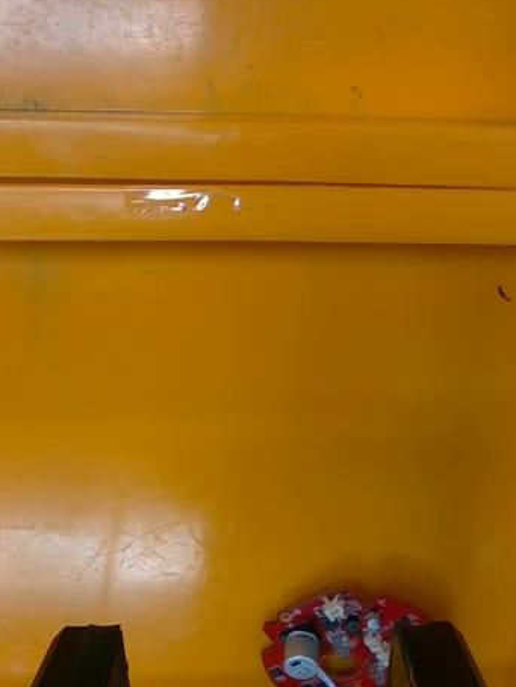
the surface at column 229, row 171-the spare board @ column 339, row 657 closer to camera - The surface at column 229, row 171
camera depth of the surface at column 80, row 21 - 20.6cm
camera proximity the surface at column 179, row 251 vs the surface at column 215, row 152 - The surface at column 215, row 152
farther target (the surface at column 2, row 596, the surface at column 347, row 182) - The surface at column 2, row 596
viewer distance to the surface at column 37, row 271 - 23.1cm
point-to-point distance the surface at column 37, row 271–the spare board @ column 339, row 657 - 22.7cm
